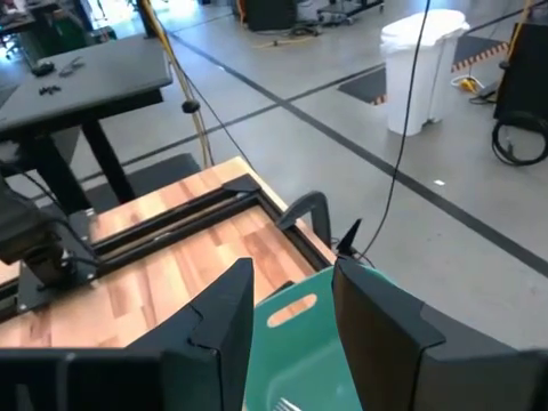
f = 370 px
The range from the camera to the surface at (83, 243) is 63.2 centimetres.
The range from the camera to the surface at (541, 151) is 193.3 centimetres.
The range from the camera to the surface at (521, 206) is 172.5 centimetres.
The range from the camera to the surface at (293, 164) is 229.4 centimetres.
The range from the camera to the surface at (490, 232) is 163.9 centimetres.
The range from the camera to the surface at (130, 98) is 89.9 centimetres.
